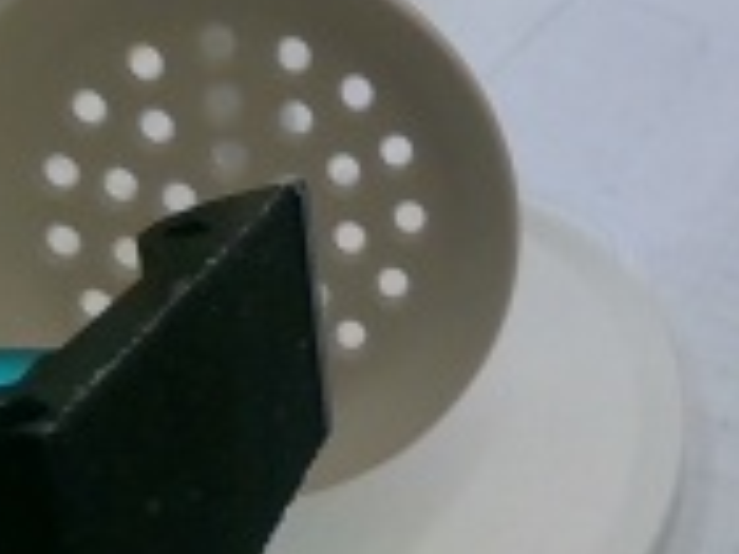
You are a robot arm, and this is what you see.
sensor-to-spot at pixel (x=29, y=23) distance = 223 mm
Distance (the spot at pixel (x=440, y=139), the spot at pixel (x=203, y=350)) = 144 mm
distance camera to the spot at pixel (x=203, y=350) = 83 mm
